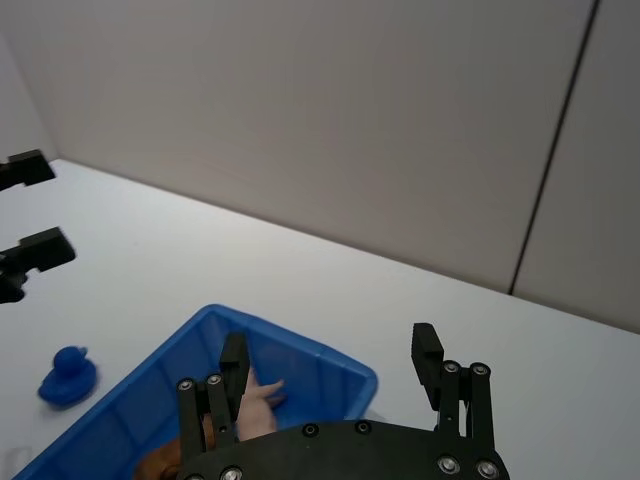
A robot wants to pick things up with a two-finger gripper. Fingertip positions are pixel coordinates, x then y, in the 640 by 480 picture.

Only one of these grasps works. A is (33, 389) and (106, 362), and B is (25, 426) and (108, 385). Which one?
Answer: A

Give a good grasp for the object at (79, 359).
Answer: [[29, 398], [103, 358]]

